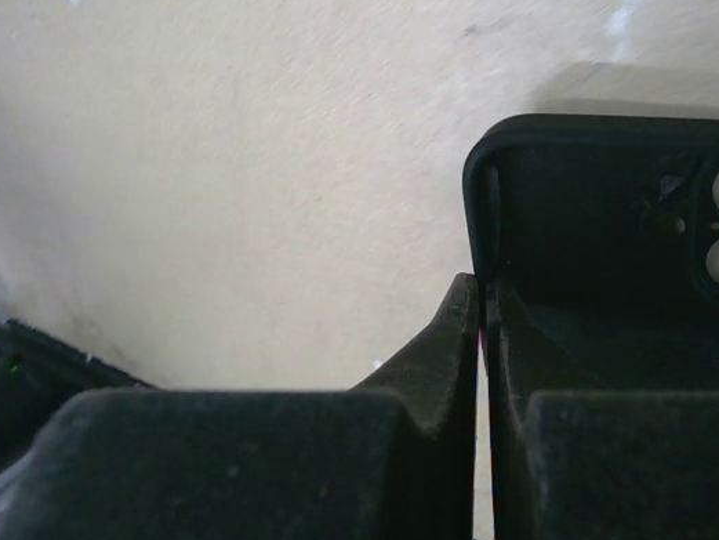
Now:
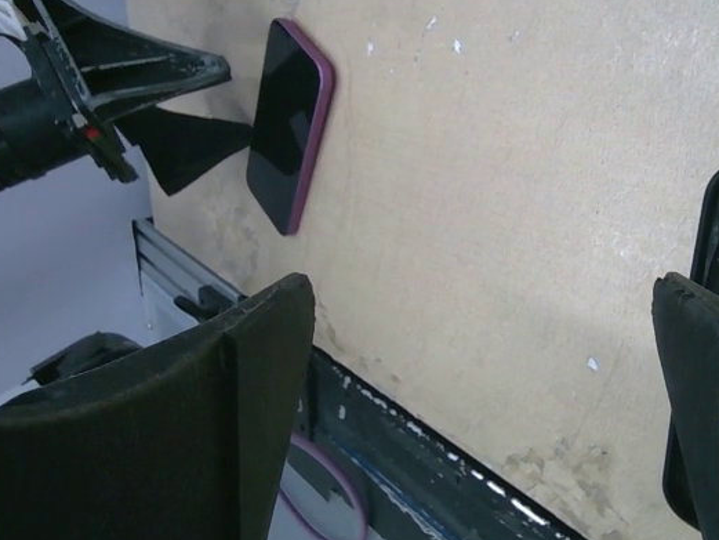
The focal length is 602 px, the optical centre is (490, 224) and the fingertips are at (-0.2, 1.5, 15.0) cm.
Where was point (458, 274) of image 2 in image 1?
[209, 280]
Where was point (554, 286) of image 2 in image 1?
[308, 287]
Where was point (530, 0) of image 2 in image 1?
out of view
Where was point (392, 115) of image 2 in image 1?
[46, 96]
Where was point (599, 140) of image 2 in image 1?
[288, 106]
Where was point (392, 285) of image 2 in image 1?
[148, 295]
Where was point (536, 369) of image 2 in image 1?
[325, 373]
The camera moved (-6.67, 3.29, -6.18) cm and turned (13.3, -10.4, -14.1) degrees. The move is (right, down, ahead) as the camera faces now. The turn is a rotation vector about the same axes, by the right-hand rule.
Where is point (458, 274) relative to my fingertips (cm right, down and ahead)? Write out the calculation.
Match in image 1: (209, 280)
Lens distortion: small
Without the rotation = (209, 280) rotated by (-13.3, 10.4, 14.1) degrees = (303, 360)
Shift in x = 303 - 458 = -155 px
Pixels from centre = 303 - 490 = -187 px
Depth = (focal length * move right - pixels from centre * move ahead) / shift = (602 * (-6.67) - (-187) * (-6.18)) / (-155) = (-4015.34 - 1155.66) / (-155) = -5171 / (-155) = 33.4 cm
Right of the camera = (x - centre x) * depth / focal length = (458 - 490) * 33.4 / 602 = -1.8 cm
Down from the camera = (y - centre y) * depth / focal length = (274 - 224) * 33.4 / 602 = 2.8 cm
From the fingertips = (right, down, depth) - fingertips = (-1.8, 2.8, 33.4) - (-0.2, 1.5, 15.0) = (-1.6, 1.3, 18.4) cm
Between the fingers? no
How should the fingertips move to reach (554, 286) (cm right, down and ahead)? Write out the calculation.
Match in image 1: (308, 287)
Lens distortion: small
Without the rotation = (308, 287) rotated by (-13.3, 10.4, 14.1) degrees = (389, 394)
Shift in x = 389 - 554 = -165 px
Pixels from centre = 389 - 490 = -101 px
Depth = (focal length * move right - pixels from centre * move ahead) / shift = (602 * (-6.67) - (-101) * (-6.18)) / (-165) = (-4015.34 - 624.18) / (-165) = -4639.52 / (-165) = 28.1 cm
Right of the camera = (x - centre x) * depth / focal length = (554 - 490) * 28.1 / 602 = 3.0 cm
Down from the camera = (y - centre y) * depth / focal length = (286 - 224) * 28.1 / 602 = 2.9 cm
From the fingertips = (right, down, depth) - fingertips = (3.0, 2.9, 28.1) - (-0.2, 1.5, 15.0) = (3.2, 1.4, 13.1) cm
Between the fingers? no
